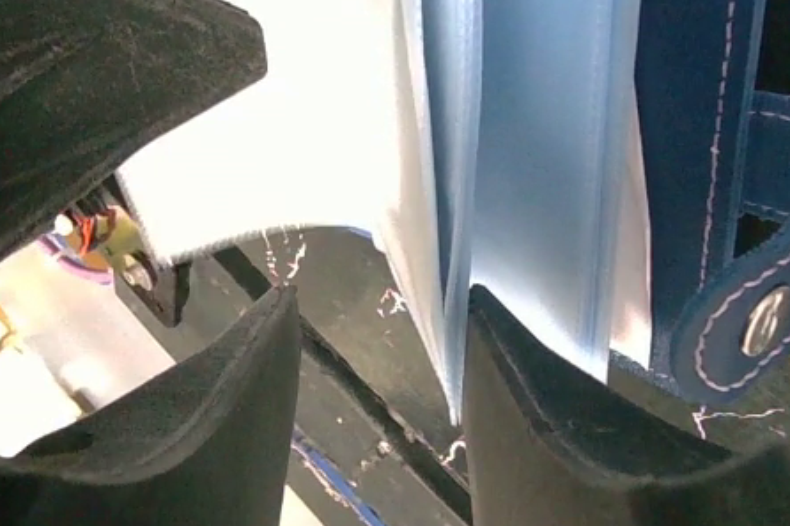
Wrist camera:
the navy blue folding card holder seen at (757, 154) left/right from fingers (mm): 58 to the right
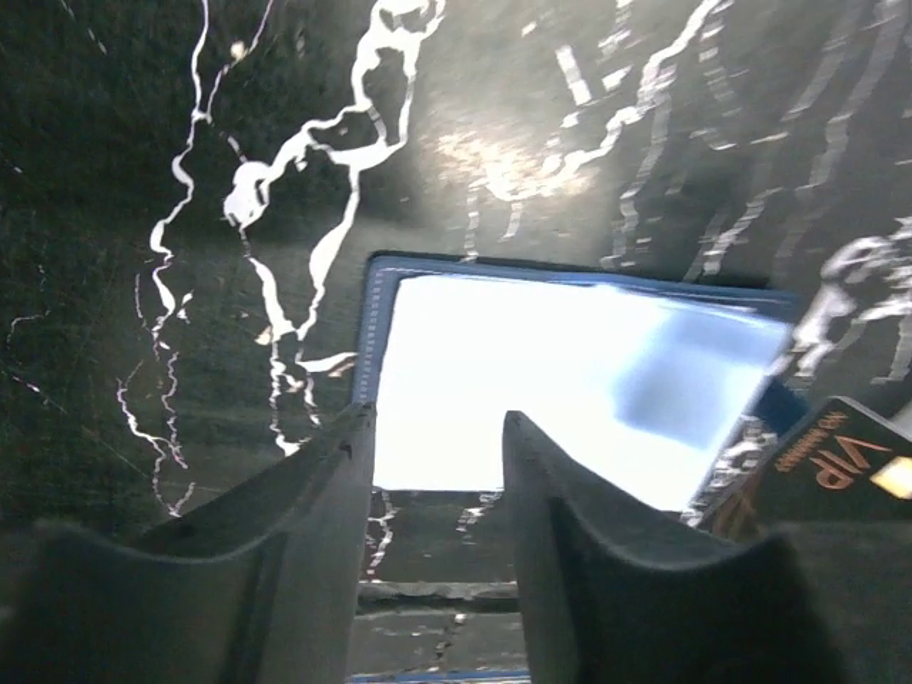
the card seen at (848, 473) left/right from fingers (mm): 119 to the right
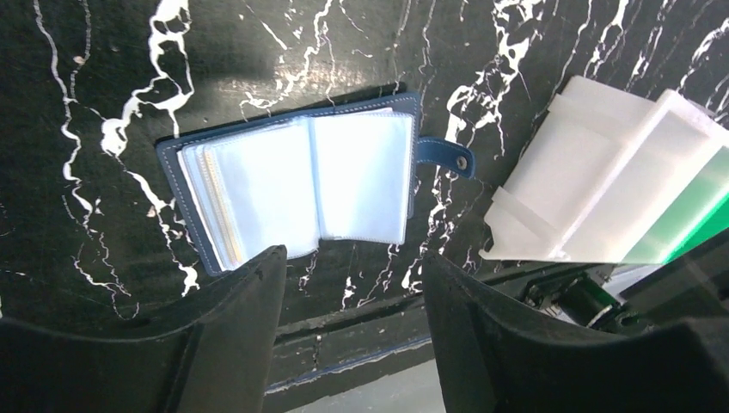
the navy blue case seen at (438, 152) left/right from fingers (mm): 62 to the right
